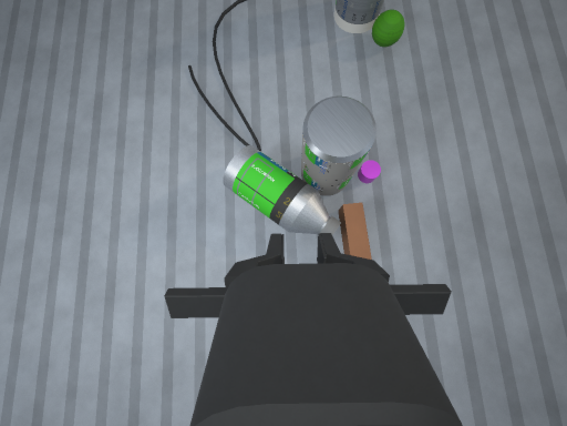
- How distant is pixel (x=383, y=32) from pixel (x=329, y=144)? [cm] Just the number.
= 24.1
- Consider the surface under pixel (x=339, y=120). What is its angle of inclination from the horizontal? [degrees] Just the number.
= 0
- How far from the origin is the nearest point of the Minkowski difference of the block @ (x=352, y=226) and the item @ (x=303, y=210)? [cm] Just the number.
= 0.4
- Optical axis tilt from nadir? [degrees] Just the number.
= 11
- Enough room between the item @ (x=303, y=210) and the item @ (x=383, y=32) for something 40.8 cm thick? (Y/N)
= N
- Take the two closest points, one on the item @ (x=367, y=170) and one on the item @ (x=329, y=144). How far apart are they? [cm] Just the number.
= 1.0
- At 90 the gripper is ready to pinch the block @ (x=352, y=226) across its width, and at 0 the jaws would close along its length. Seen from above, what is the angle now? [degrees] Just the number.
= 85
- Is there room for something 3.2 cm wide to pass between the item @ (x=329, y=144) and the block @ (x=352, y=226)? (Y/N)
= N
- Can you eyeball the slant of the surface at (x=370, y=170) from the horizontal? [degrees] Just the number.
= 1
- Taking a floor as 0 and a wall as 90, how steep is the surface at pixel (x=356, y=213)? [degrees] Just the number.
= 0
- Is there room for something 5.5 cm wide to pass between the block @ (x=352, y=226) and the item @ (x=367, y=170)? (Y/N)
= N
